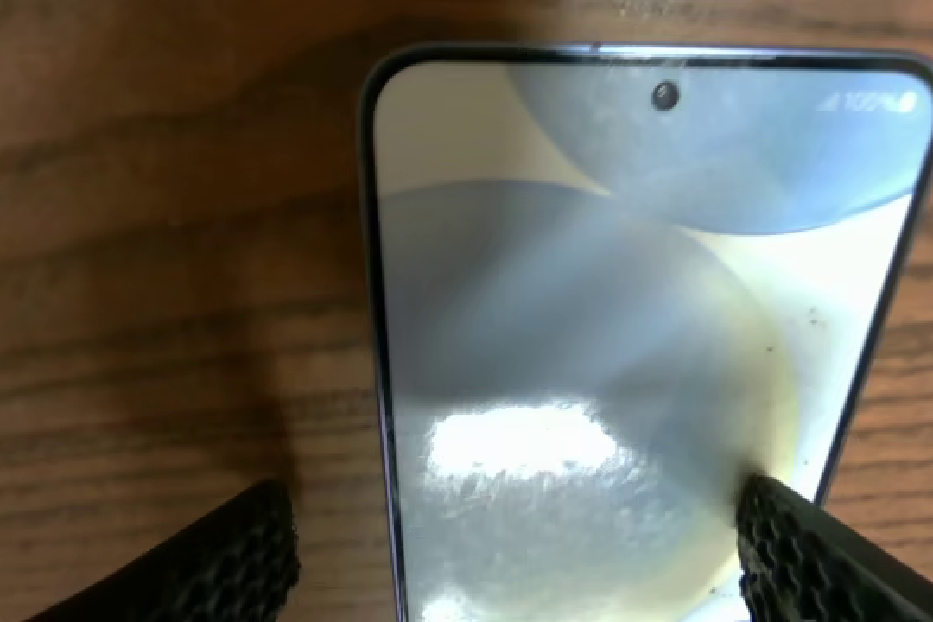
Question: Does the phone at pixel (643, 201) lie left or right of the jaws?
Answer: Right for the phone at pixel (643, 201).

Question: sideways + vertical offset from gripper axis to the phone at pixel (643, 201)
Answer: Shift 2.2 cm right and 5.0 cm up.

